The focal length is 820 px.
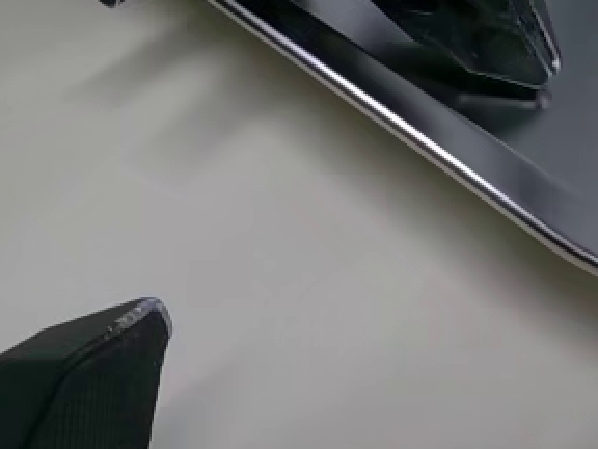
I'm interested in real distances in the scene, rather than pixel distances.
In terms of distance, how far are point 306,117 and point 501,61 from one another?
0.047 metres

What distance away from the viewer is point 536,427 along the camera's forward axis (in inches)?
5.50

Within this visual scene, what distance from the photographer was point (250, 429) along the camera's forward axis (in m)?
0.141

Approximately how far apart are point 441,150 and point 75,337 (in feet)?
0.286

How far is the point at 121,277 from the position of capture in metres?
0.164

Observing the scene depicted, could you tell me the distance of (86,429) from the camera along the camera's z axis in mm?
77

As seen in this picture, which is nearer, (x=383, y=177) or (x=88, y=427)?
(x=88, y=427)

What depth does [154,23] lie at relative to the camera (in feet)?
0.704

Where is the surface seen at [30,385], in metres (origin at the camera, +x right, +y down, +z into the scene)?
(-0.024, 0.014, 0.073)

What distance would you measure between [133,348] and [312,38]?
0.326ft

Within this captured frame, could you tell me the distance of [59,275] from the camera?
164mm

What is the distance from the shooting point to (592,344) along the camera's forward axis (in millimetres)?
150

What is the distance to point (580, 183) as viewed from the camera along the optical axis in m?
0.178

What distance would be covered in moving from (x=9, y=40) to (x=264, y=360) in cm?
11.4

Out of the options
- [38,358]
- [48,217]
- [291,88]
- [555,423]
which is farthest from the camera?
[291,88]

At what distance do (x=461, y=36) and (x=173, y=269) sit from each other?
0.276ft

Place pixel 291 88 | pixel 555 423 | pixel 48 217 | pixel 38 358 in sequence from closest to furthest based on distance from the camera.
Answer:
pixel 38 358 < pixel 555 423 < pixel 48 217 < pixel 291 88

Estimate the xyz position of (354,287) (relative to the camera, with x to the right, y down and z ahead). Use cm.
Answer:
(1.1, 1.3, 16.1)

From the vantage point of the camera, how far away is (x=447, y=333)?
0.153 m

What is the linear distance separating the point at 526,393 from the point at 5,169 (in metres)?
0.120

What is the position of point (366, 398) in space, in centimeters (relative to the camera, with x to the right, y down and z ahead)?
(1.2, 3.2, 14.5)

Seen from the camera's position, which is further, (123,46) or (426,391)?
(123,46)

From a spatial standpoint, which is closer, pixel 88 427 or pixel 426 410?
pixel 88 427
